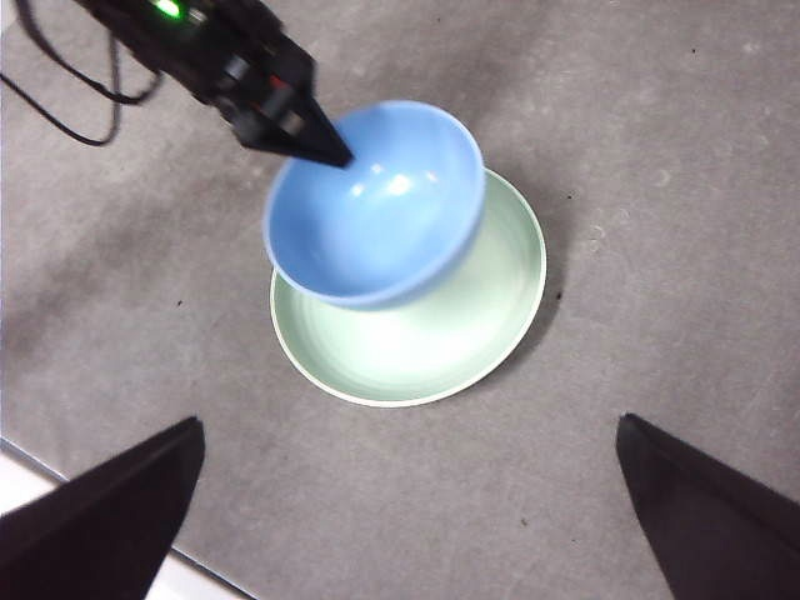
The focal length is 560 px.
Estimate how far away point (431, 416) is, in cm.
37.4
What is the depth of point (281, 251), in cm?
34.5
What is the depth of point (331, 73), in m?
0.539
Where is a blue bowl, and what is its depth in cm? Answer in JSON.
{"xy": [368, 234], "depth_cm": 37.6}
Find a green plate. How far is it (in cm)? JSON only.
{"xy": [413, 355], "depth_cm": 39.1}
